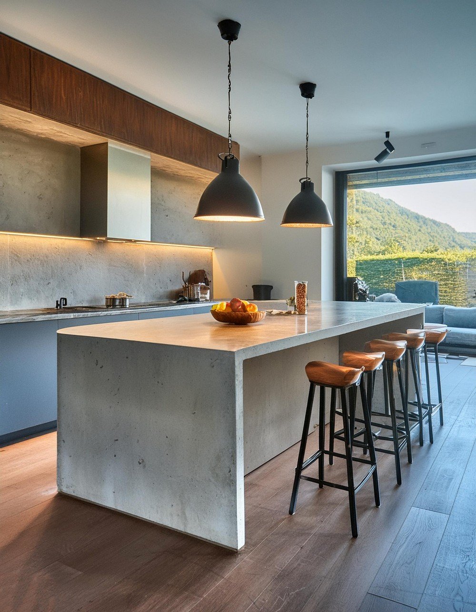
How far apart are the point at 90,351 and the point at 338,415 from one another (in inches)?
91.4

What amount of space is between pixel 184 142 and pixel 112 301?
1838 mm

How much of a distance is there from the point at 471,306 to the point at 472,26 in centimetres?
415

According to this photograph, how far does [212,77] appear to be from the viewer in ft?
13.8

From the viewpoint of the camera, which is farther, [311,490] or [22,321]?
[22,321]

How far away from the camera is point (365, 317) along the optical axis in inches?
116

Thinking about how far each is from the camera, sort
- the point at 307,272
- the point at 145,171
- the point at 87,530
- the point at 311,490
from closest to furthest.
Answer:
the point at 87,530, the point at 311,490, the point at 145,171, the point at 307,272

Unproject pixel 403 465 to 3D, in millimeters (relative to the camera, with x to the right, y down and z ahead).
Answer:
(984, 947, 2918)

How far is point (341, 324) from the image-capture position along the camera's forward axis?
8.46ft

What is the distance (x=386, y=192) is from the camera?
22.3 feet

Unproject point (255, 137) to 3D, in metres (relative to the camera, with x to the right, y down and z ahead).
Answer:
(0.22, -2.07, 6.04)

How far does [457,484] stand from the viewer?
2619 millimetres

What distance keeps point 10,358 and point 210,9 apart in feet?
8.77

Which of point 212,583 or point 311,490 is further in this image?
point 311,490

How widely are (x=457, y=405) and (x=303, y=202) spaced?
86.0 inches

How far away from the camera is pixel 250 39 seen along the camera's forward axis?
11.6 ft

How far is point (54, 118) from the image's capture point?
3752 mm

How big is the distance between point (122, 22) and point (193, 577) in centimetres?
327

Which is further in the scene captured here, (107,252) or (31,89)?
(107,252)

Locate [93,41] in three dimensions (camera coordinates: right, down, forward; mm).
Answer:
(-1033, -1894, 3518)

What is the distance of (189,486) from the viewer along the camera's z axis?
6.75ft

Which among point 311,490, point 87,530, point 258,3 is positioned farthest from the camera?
point 258,3

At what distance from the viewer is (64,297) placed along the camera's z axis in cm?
466
